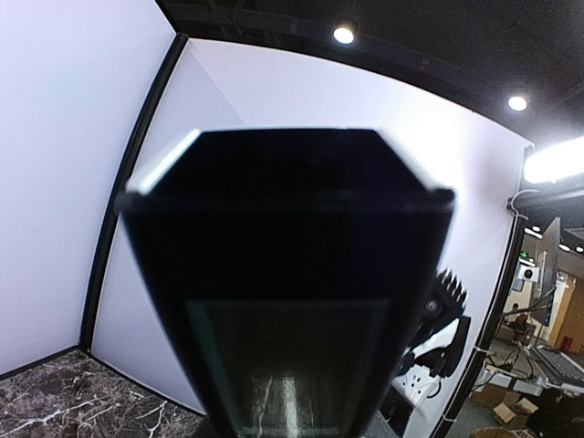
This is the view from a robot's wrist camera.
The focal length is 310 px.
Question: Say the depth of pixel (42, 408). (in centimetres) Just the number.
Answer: 41.7

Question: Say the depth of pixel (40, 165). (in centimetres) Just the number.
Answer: 48.8

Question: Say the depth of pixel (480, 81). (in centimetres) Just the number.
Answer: 233.0

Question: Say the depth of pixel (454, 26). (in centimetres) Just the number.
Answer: 197.1

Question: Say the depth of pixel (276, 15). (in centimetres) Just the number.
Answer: 246.7

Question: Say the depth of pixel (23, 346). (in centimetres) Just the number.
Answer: 51.0

